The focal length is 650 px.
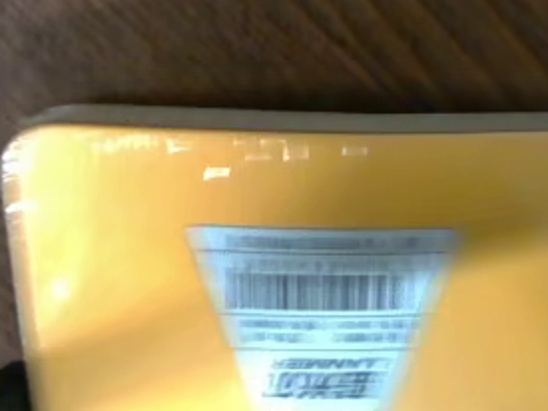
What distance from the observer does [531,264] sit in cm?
8.0

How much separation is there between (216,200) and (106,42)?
29mm

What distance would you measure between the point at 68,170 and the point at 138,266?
14mm

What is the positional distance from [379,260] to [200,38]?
3.9cm

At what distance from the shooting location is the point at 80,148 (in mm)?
79

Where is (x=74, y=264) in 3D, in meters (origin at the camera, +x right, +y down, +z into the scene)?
(-0.025, 0.007, 0.083)

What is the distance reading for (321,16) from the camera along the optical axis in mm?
87

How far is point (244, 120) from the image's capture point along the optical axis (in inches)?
3.32

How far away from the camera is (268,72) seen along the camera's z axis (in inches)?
3.54

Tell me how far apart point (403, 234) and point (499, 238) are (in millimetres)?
12

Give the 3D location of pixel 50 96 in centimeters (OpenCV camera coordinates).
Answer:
(-3.1, -1.5, 9.2)

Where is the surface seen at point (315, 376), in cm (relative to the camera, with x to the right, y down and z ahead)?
(0.6, 2.2, 8.6)

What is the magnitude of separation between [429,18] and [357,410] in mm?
54

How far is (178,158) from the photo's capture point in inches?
3.08

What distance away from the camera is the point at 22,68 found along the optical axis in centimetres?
9.1

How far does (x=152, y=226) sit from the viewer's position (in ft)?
0.266

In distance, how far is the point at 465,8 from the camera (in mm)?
86

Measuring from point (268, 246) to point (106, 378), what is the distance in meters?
0.028
